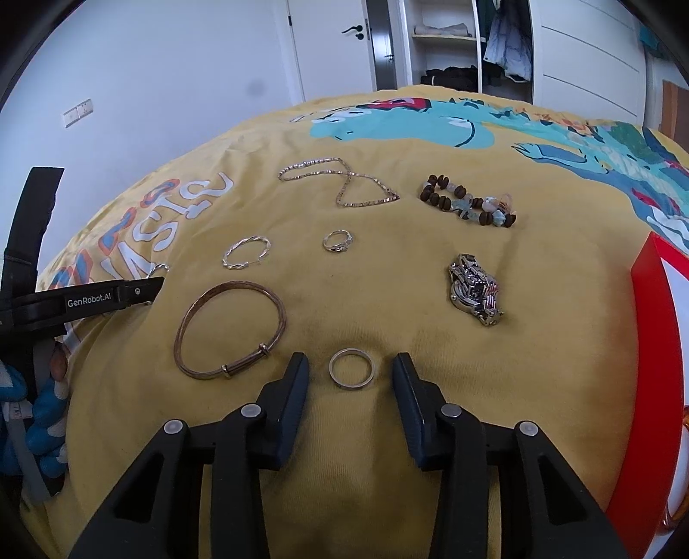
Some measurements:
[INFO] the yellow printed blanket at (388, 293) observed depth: 13.5 cm
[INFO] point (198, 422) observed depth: 9.4 cm
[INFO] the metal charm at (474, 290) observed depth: 12.6 cm
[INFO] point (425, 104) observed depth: 52.1 cm
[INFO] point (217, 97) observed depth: 124.6 cm
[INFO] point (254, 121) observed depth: 67.8 cm
